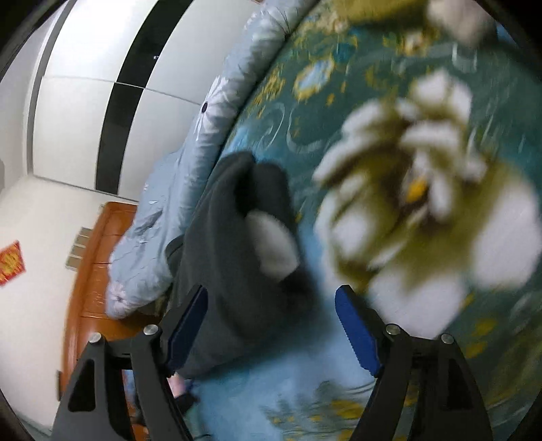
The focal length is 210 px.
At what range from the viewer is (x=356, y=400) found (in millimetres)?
90

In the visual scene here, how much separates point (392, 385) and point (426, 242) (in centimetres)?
7.2

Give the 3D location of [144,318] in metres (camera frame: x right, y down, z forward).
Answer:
(-0.688, 0.460, 0.931)

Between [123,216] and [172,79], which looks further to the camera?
[123,216]

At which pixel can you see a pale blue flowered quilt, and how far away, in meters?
[176, 210], 0.593 meters

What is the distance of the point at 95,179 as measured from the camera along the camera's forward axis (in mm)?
1418

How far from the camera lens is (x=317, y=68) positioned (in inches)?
7.76

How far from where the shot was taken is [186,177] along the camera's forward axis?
526 mm

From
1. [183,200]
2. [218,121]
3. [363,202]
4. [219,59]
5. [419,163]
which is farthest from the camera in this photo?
[219,59]

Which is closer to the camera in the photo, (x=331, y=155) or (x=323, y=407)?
(x=323, y=407)

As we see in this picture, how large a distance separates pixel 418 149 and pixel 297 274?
128 mm

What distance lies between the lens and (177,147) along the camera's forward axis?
150.6cm

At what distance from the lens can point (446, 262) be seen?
7.2 centimetres

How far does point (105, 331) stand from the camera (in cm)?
74.7

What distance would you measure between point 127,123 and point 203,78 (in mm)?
707

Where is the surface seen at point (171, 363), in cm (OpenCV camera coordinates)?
(-3.7, 4.8, 6.1)

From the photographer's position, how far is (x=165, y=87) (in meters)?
1.141

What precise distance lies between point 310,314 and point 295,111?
224 millimetres
